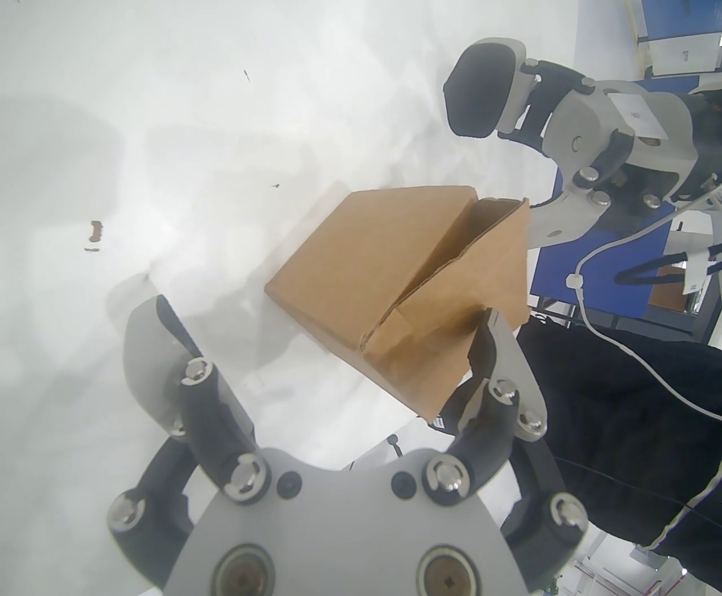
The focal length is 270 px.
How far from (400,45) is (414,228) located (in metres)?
0.14

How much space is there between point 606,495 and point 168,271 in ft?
2.49

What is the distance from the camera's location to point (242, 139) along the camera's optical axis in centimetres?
11.9

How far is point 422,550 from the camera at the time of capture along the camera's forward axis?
0.156 ft

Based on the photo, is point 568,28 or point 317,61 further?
point 568,28

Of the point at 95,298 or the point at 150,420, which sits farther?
the point at 150,420

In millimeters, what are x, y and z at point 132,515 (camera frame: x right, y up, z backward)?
(-51, -51, -58)

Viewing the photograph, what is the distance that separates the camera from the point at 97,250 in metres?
0.10

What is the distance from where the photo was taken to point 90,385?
0.347 ft

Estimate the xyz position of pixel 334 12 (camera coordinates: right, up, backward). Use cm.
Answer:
(-0.9, 14.5, -12.7)

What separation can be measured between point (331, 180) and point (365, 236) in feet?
0.17

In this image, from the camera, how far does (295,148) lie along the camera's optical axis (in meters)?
0.14

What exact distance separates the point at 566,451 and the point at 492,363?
2.156ft

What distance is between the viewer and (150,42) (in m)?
0.09

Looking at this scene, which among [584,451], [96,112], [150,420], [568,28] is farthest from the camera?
[584,451]

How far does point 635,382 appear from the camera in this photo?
500mm

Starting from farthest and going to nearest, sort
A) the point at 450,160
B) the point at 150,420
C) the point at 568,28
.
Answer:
the point at 568,28 → the point at 450,160 → the point at 150,420

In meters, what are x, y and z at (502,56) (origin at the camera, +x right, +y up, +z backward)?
(0.086, 0.137, -0.142)

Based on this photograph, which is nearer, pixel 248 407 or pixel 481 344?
pixel 481 344

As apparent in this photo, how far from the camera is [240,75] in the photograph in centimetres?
11.1

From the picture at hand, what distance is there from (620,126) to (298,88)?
156mm

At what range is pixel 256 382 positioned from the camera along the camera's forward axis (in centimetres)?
15.7

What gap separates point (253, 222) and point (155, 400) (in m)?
0.09
